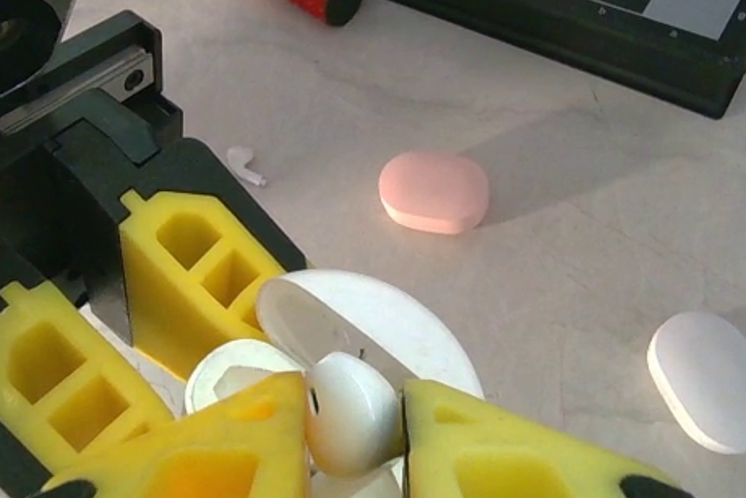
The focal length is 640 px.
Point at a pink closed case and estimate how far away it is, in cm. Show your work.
Pixel: (433, 190)
Endpoints: (377, 188), (489, 197)
Size in pixels = sqrt((489 - 377)**2 + (197 - 188)**2) = 112 px
Actual size ~ 5.9 cm
Depth = focal length * actual size / size in pixels = 640 * 5.9 / 112 = 33.7 cm
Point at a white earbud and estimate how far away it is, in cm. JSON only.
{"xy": [354, 412], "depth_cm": 8.2}
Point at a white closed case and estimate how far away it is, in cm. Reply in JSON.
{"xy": [715, 380], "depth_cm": 26.8}
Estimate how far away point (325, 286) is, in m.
0.11
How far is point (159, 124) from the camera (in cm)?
16.1
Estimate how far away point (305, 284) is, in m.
0.11
